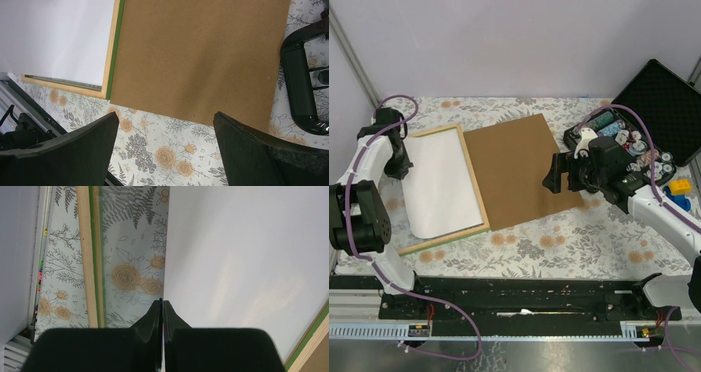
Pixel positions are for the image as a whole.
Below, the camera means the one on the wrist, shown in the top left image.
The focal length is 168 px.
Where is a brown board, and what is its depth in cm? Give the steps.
Location: (201, 58)
Edge pixels: (118, 43), (278, 67)
Apparent size = √((278 - 118)² + (67 - 43)²) = 162 px
Physical size ≈ 30.2 cm
Depth = focal length × physical size / apparent size = 168 × 30.2 / 162 = 31.3 cm
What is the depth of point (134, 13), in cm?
35.4
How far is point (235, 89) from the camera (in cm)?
26.9
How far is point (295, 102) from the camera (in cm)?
22.1
